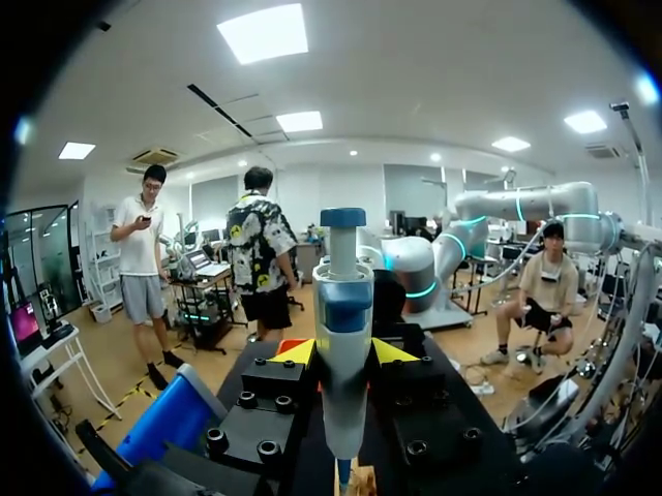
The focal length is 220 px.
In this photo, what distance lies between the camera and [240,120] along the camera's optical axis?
2311mm

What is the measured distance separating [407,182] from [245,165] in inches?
155.37

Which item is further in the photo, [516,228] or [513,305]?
[516,228]

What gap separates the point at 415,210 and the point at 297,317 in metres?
4.14

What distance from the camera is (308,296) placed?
341.6cm

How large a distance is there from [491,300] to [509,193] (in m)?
2.93

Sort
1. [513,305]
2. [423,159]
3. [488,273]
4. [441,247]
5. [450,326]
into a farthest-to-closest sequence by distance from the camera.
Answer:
1. [423,159]
2. [488,273]
3. [450,326]
4. [513,305]
5. [441,247]

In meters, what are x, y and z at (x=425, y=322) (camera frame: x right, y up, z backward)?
(0.891, -0.686, -2.117)

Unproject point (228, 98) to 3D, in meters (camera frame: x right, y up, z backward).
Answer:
(-1.229, 1.738, -1.689)

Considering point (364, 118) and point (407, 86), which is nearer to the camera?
point (407, 86)

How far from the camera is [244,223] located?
118.0 cm

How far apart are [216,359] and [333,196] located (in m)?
4.36

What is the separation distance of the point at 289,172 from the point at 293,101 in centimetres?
297.7

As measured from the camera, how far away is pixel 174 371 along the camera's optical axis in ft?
4.46

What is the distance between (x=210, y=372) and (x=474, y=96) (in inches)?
154.12

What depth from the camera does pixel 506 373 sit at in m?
1.22

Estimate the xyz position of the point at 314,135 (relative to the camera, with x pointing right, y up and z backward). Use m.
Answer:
(-0.443, 2.099, -3.351)

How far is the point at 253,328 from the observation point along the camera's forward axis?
2.35 m

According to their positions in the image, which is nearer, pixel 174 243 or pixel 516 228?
pixel 174 243

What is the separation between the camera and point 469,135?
9.613ft

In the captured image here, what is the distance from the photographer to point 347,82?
5.687ft

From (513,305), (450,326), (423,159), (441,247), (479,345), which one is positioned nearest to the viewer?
(441,247)

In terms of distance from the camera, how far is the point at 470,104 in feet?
6.19
